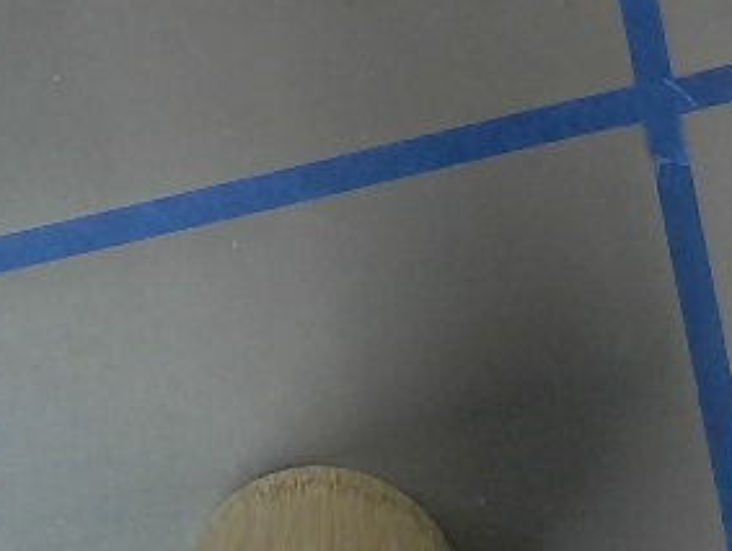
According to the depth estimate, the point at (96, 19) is 31.8 centimeters from the camera.
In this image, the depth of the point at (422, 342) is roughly 33.6 centimeters.
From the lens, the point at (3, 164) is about 32.5 centimeters away.
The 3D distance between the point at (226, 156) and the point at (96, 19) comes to 5.1 centimeters.
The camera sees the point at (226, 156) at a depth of 32.5 centimeters.
